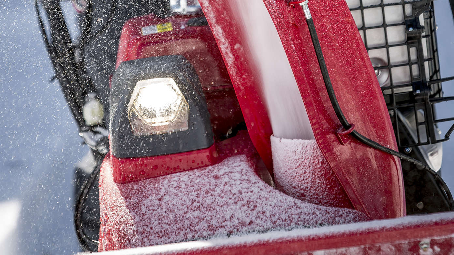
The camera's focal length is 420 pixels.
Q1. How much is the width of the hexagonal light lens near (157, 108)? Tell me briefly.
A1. I'd estimate 86 millimetres.

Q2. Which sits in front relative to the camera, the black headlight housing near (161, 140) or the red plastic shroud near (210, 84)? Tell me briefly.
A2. The black headlight housing is nearer the lens.

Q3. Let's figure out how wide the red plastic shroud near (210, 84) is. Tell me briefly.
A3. 217 millimetres wide.

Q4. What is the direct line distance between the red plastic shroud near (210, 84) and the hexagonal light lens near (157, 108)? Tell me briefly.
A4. They're about 225 millimetres apart.

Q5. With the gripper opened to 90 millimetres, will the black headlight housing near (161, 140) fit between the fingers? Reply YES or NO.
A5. NO

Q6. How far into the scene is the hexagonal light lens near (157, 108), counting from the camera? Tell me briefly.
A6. The depth is 600 millimetres.

